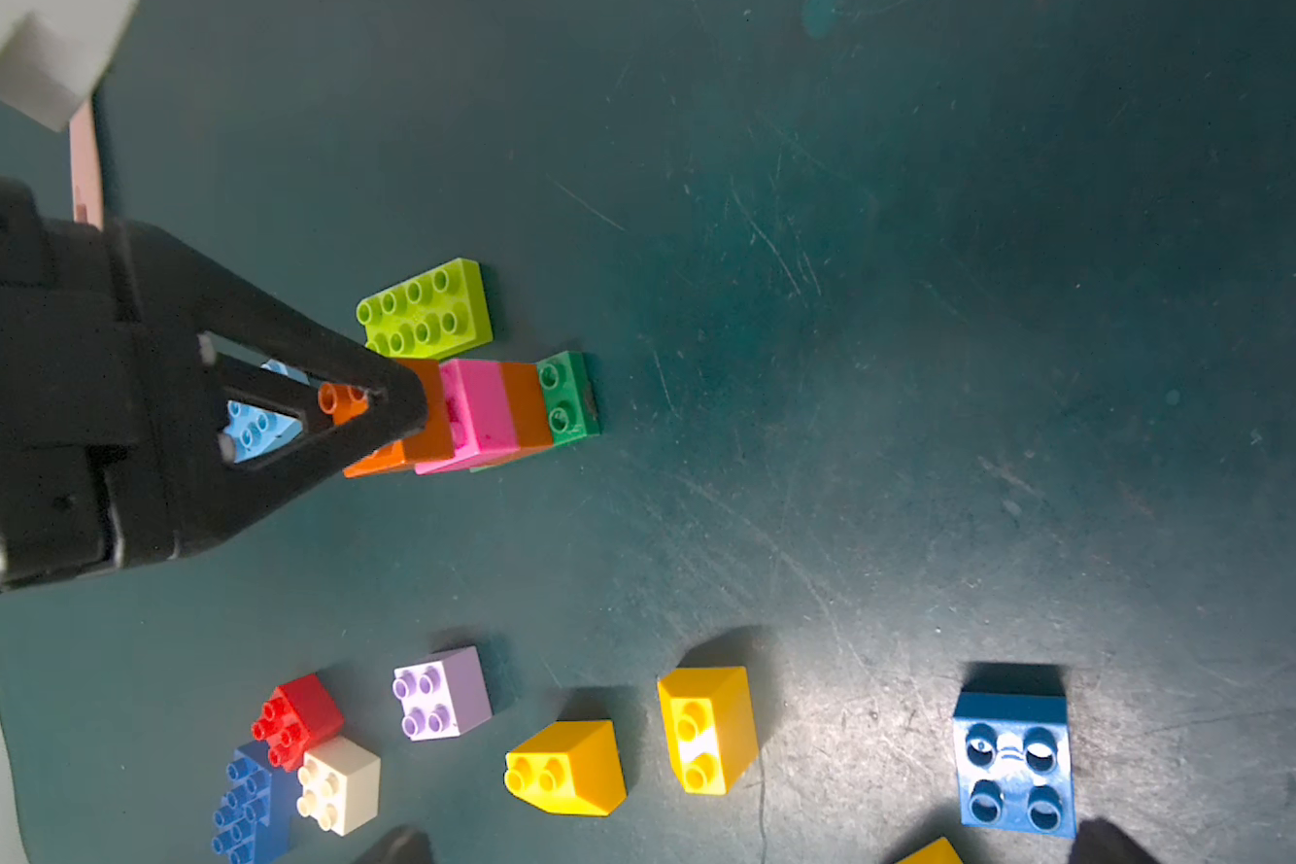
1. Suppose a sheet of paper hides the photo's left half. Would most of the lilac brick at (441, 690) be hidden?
yes
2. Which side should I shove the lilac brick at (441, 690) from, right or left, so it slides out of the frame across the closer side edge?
right
